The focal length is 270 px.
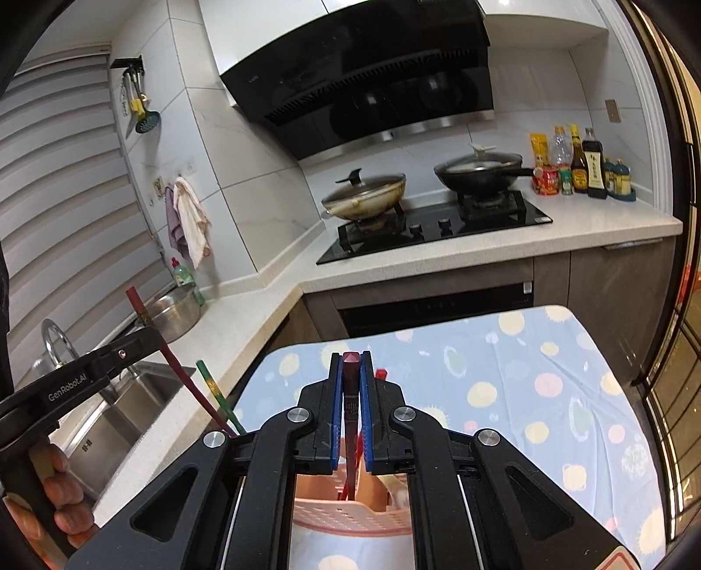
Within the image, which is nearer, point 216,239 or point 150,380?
point 150,380

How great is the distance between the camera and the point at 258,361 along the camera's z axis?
60.8cm

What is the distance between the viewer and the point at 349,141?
1017 millimetres

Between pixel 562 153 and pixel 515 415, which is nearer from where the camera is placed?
pixel 515 415

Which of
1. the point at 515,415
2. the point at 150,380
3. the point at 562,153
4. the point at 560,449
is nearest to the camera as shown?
the point at 560,449

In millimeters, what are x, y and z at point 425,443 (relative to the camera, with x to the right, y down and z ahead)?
(20, 40, 63)

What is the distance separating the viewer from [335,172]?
1174 mm

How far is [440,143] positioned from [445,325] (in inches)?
34.77

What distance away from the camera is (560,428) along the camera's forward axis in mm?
243

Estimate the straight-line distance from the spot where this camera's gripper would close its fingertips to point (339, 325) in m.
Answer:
0.750

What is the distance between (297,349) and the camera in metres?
0.568

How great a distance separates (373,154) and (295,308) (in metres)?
0.765

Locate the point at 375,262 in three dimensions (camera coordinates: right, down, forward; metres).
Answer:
(0.064, -0.087, 0.742)

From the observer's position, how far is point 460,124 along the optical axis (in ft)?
2.983

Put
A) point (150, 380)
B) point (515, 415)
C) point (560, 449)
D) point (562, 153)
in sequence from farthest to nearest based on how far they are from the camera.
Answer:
1. point (562, 153)
2. point (150, 380)
3. point (515, 415)
4. point (560, 449)

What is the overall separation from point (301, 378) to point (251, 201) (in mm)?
641

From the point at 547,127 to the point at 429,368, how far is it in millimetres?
1162

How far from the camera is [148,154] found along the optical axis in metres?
0.705

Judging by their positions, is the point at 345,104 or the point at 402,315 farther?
the point at 345,104

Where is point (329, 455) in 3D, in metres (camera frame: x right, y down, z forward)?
(-0.006, 0.044, 0.064)

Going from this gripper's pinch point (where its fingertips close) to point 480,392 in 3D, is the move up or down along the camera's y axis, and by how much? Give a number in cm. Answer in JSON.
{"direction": "down", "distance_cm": 10.7}

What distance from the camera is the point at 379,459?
62 mm

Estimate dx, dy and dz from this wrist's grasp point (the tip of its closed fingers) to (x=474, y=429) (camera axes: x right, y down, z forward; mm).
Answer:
(161, 143, 175)

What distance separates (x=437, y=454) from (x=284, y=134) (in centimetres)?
120.1

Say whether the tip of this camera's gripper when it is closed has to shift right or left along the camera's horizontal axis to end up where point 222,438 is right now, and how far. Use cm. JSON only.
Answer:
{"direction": "left", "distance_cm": 3.9}

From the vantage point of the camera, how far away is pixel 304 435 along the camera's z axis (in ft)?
0.238

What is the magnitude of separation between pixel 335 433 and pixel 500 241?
67.7 cm
